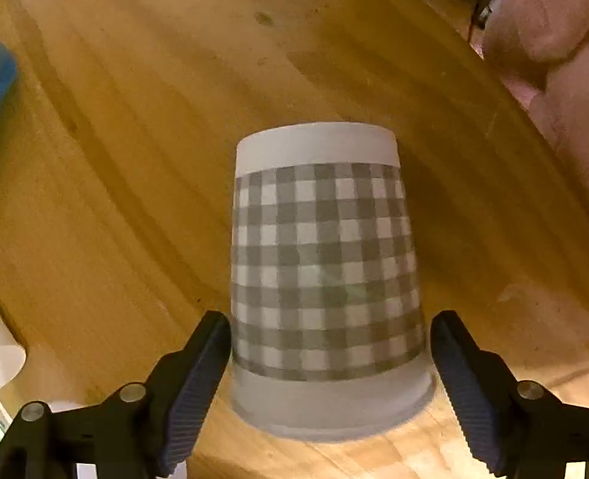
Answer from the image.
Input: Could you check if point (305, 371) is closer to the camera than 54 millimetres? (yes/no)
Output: No.
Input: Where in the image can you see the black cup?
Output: Can't see any black cup.
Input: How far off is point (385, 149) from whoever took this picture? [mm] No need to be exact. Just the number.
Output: 98
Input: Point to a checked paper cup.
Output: (323, 267)
